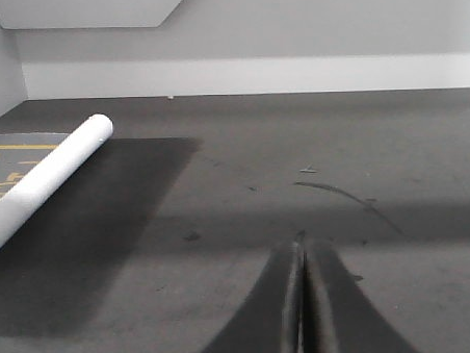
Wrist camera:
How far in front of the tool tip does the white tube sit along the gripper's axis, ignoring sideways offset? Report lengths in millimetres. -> 276
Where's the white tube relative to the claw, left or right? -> left
